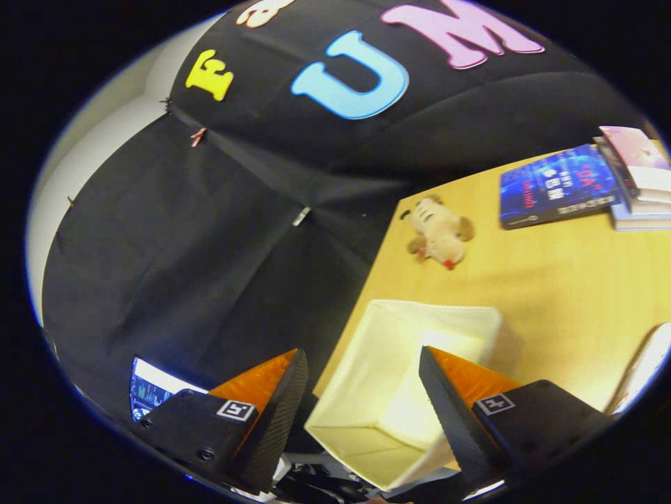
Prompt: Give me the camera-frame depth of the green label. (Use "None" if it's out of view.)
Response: None

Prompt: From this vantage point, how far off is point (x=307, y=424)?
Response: 24.5 cm.

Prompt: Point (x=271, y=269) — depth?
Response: 94.4 cm.

